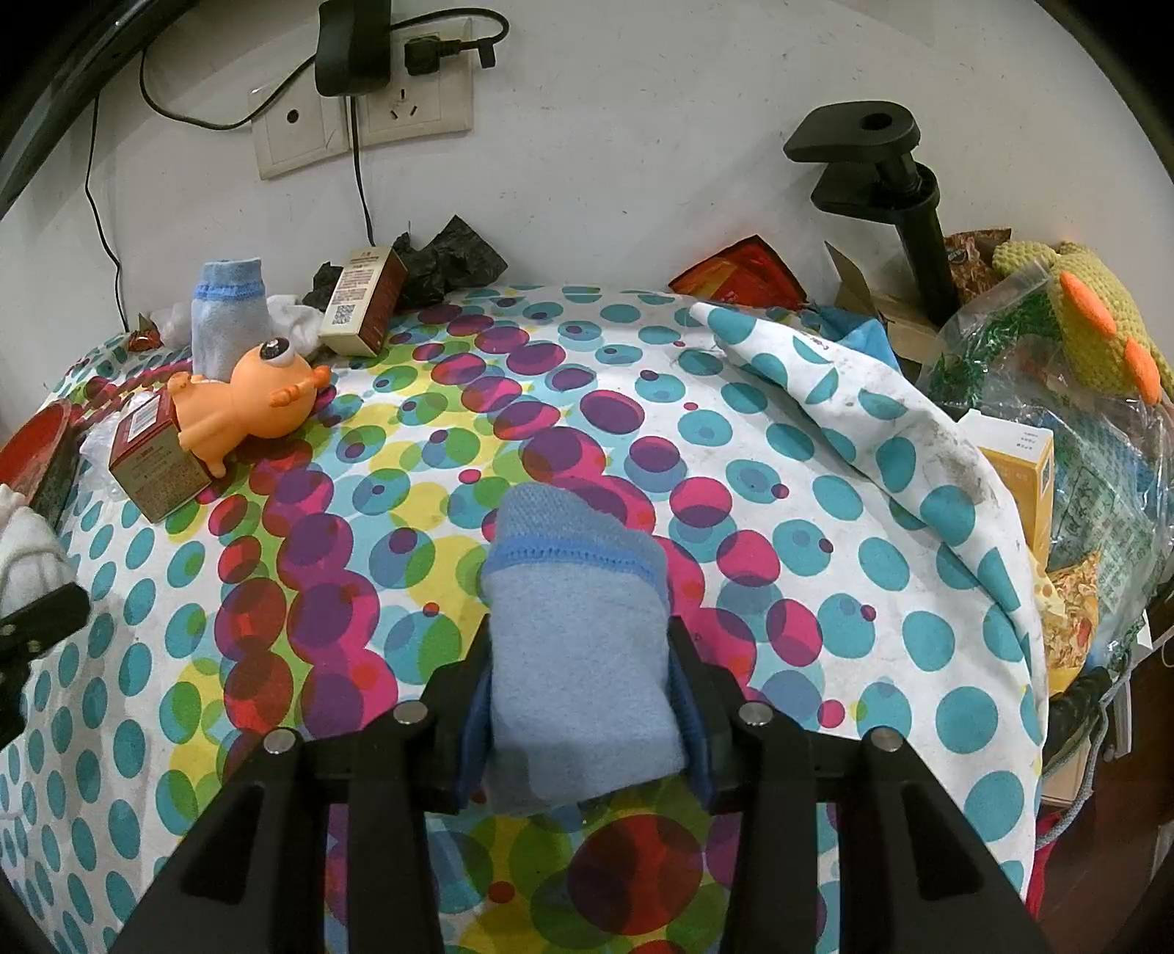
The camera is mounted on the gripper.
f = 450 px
the blue sock located at (x=585, y=723) grasp width: 3.8 centimeters
measured depth of the blue sock located at (x=585, y=723): 7.9 centimeters
